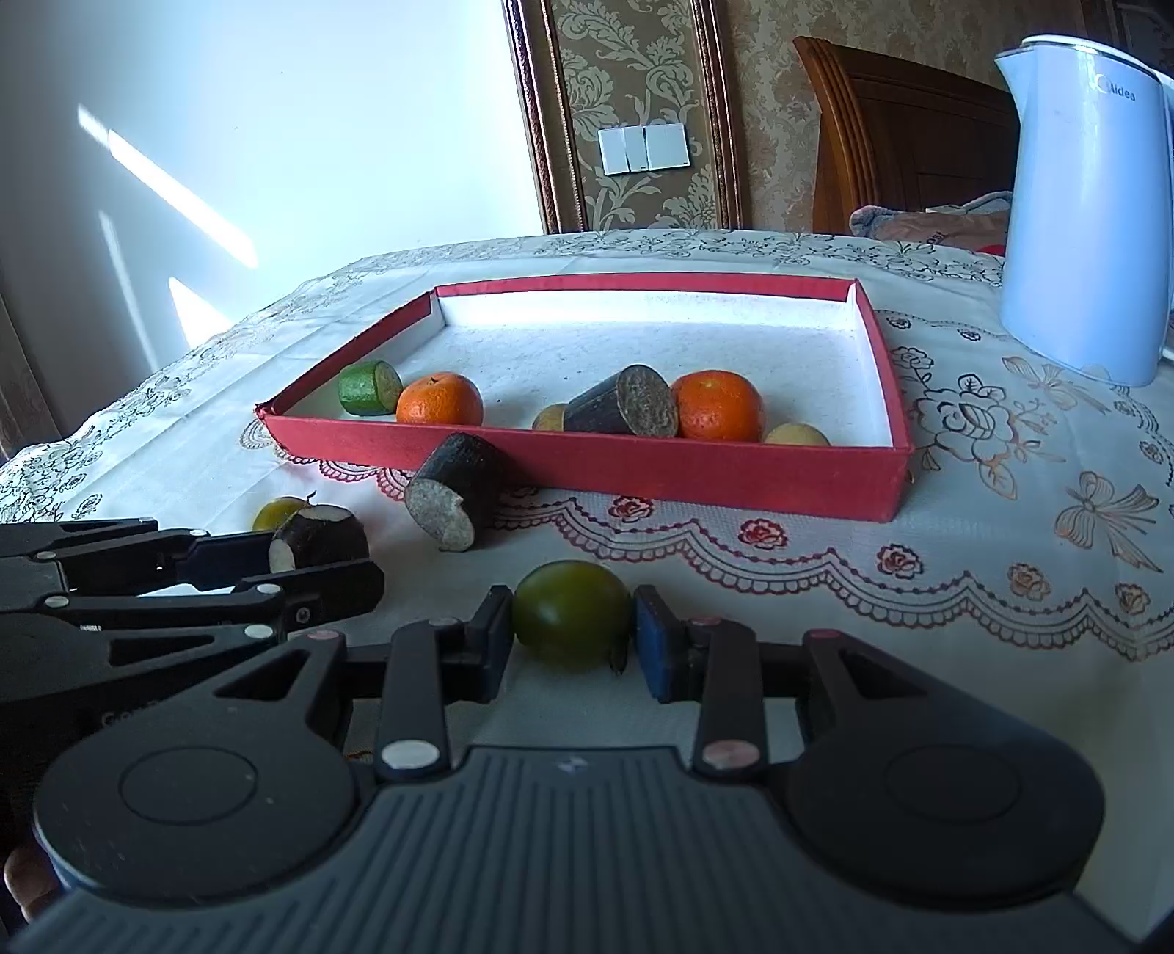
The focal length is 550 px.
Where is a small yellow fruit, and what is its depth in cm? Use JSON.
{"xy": [805, 435], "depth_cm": 19.1}
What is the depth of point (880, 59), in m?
0.89
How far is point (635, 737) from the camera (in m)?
0.14
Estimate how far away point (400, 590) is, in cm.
19.6
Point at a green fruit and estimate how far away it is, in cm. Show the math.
Pixel: (572, 607)
Edge pixels: (563, 665), (580, 561)
Apparent span = sqrt((580 - 563)**2 + (665 - 561)**2) = 105 px
Physical span ~ 2.7 cm
Depth = focal length * physical span / apparent span = 550 * 2.7 / 105 = 14.1 cm
